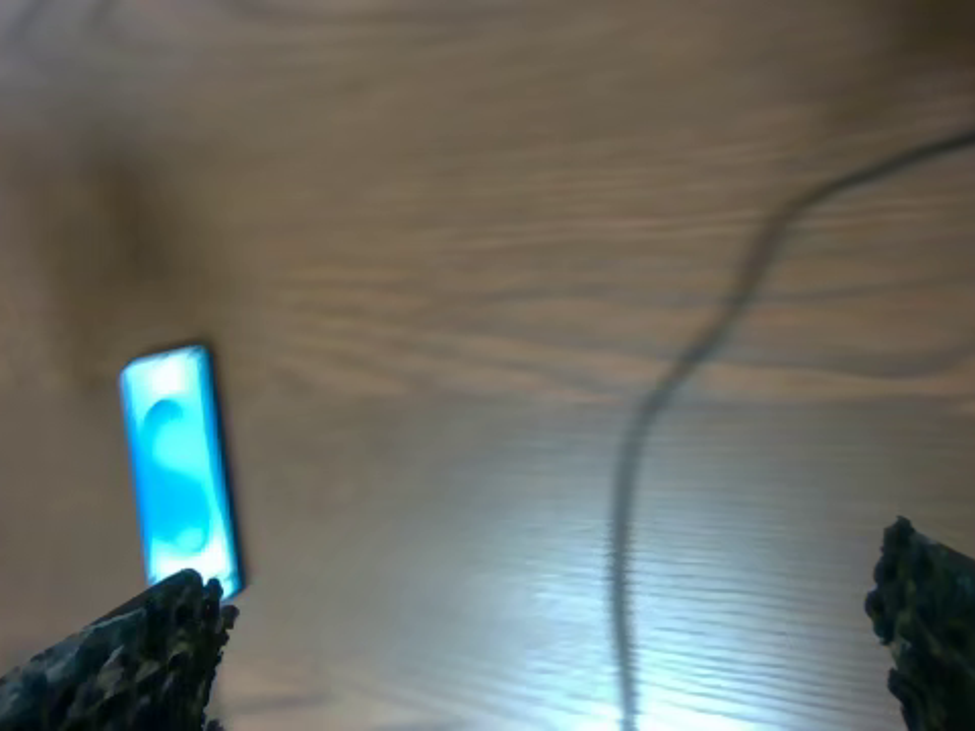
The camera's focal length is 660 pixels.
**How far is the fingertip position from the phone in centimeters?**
approximately 39.1 centimeters

